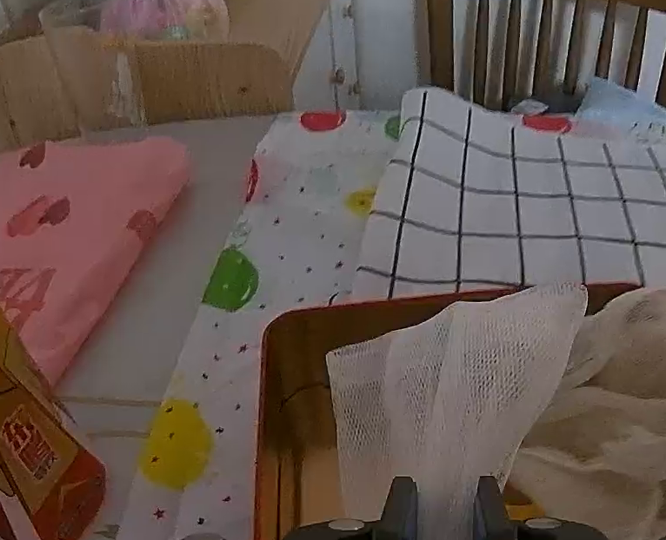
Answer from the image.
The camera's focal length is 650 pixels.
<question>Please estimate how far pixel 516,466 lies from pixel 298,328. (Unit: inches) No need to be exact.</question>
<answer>around 4 inches</answer>
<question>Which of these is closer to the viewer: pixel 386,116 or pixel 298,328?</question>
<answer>pixel 298,328</answer>
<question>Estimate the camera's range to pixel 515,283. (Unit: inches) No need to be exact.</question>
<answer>around 15 inches</answer>
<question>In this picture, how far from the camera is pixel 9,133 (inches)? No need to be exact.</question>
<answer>around 24 inches</answer>
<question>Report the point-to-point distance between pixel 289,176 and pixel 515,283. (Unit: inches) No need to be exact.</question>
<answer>around 7 inches</answer>
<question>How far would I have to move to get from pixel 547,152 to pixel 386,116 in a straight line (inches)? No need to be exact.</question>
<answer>around 6 inches</answer>
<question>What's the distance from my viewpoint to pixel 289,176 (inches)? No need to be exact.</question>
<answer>around 19 inches</answer>
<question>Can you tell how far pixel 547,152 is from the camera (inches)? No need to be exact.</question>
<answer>around 19 inches</answer>
